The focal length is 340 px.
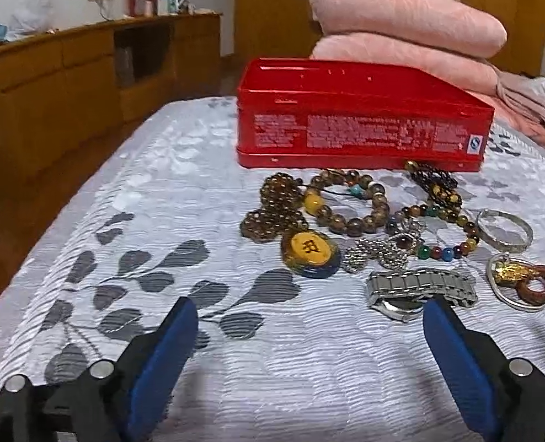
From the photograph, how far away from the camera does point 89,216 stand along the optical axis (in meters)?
0.23

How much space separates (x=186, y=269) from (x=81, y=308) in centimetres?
6.5

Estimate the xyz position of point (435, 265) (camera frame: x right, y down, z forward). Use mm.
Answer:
(97, 27, 185)

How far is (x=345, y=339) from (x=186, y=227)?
5.00 inches

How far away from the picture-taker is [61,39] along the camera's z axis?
3.897 ft

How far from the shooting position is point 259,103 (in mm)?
263

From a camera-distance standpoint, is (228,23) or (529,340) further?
(228,23)

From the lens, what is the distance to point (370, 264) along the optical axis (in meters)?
0.19

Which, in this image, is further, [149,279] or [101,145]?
[101,145]

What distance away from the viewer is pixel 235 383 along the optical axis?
0.13 metres

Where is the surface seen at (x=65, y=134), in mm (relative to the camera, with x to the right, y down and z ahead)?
(-1026, -403, 1399)

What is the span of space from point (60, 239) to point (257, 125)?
179mm

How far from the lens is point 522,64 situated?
2.49m

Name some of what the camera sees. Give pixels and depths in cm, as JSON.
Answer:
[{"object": "open red tin", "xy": [360, 119], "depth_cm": 26.9}, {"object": "grey leaf-patterned tablecloth", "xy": [256, 384], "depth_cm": 12.7}, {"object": "yellow pendant", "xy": [310, 251], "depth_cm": 18.9}, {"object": "wooden sideboard", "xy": [79, 81], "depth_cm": 138.3}, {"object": "metal watch", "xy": [421, 291], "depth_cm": 15.4}]

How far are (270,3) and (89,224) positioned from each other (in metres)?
4.06

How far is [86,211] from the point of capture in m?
0.24

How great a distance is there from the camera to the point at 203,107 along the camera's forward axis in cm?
45.5

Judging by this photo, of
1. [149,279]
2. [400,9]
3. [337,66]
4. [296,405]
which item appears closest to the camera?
[296,405]
